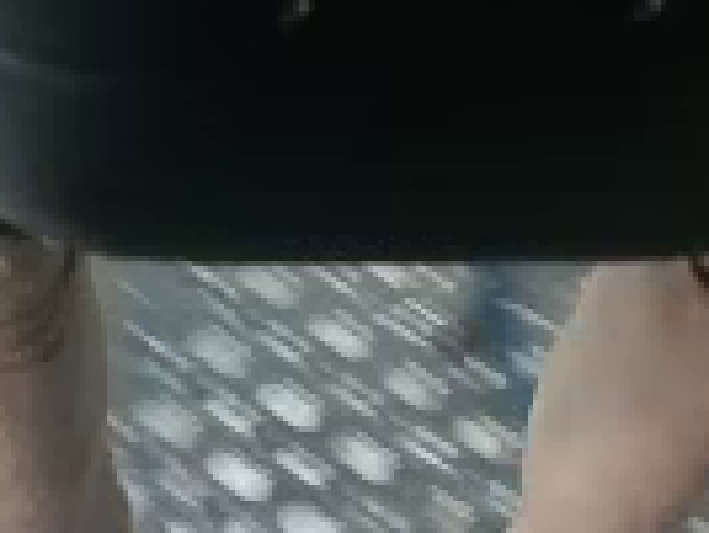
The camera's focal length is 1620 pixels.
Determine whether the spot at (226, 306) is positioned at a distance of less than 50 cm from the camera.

yes

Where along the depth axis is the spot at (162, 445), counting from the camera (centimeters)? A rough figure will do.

36 cm

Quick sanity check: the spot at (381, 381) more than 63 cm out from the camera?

no

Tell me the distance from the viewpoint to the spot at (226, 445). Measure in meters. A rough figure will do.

0.36 m

